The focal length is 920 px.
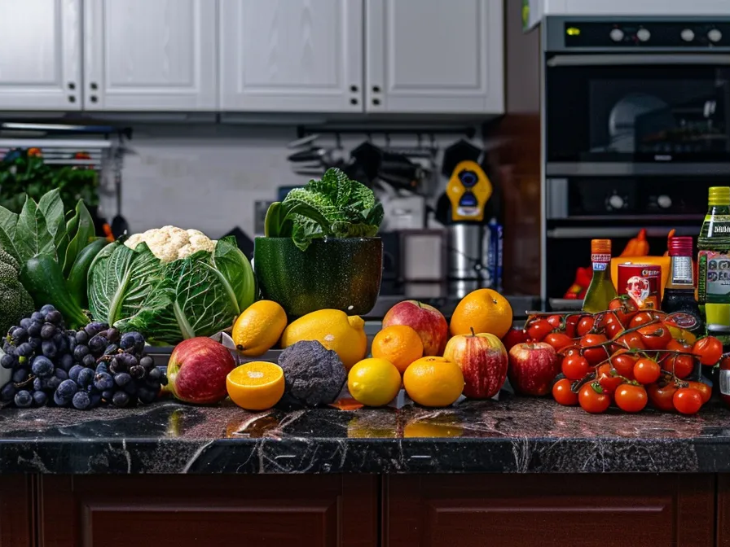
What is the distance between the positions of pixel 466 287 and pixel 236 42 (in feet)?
4.66

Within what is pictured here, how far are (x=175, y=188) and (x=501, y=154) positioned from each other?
1.47 m

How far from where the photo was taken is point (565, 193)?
3.60 m

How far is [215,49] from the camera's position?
12.2 feet

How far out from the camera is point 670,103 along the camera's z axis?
11.8 feet

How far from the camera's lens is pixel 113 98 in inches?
145

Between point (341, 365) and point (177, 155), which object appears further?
point (177, 155)

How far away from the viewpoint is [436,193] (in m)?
4.31

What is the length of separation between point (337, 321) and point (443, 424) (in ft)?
0.85

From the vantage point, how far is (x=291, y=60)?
377 cm

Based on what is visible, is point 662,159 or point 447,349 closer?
point 447,349

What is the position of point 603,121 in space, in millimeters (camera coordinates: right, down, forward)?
(899, -578, 3585)

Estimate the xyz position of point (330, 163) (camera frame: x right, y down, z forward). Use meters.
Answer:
(-0.16, -0.51, 4.22)

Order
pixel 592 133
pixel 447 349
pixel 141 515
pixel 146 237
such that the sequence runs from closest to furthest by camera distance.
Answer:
pixel 141 515
pixel 447 349
pixel 146 237
pixel 592 133

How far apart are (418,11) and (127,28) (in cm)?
121

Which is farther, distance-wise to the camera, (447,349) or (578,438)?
(447,349)

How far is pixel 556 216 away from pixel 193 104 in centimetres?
152

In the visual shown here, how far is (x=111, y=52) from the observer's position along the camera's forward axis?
3.65 meters

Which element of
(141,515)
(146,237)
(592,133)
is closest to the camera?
(141,515)

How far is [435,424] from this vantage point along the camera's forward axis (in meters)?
1.14

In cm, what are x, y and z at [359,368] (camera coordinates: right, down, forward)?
(-1, 13, 123)

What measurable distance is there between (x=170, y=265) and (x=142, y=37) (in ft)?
8.11

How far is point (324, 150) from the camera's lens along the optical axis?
13.7 feet
